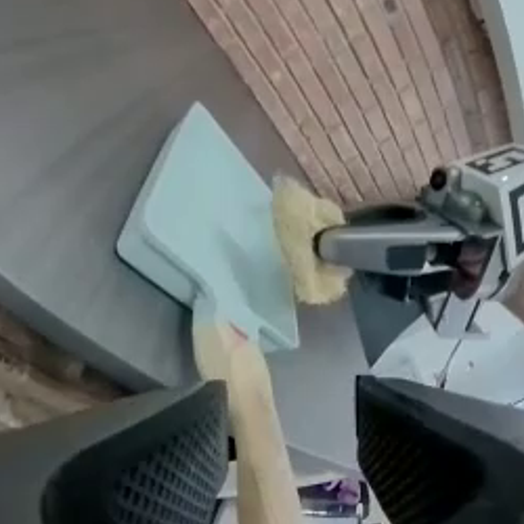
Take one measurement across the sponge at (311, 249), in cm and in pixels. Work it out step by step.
True size ≈ 8.2 cm
Endpoints: (305, 188), (318, 305)
Apparent size = √((318 − 305)² + (305 − 188)²) = 118 px
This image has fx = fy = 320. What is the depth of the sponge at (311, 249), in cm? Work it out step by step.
Distance from the camera = focal length × true size / apparent size = 320 × 8.2 / 118 = 22.2 cm
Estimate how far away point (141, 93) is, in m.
0.28
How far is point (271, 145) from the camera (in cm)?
71.4
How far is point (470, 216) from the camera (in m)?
0.21
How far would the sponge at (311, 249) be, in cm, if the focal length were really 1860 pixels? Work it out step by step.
Distance from the camera = focal length × true size / apparent size = 1860 × 8.2 / 118 = 129.3 cm
